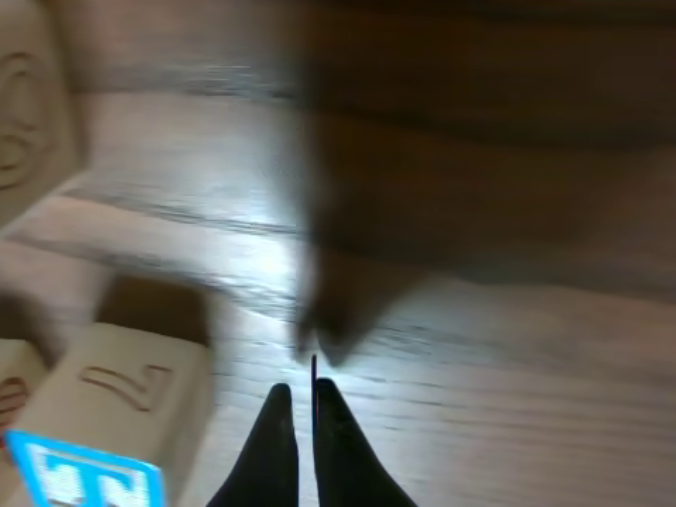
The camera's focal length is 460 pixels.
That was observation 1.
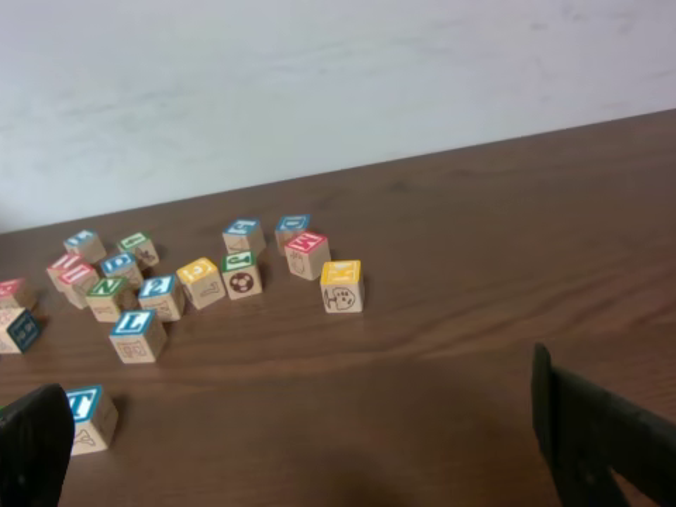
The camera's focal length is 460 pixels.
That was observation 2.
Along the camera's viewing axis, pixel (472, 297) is 368 millimetres out.
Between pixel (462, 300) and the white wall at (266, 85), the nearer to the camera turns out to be pixel (462, 300).
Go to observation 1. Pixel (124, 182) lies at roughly 82 millimetres from the camera.
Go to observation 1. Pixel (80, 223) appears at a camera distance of 87 millimetres.
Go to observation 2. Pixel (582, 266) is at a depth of 383 millimetres.
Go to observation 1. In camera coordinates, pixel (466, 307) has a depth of 90 millimetres.
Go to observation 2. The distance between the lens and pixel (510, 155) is 576 millimetres.
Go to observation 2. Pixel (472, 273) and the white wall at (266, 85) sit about 337 millimetres from each other.
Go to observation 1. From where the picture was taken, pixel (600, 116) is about 69 millimetres away.
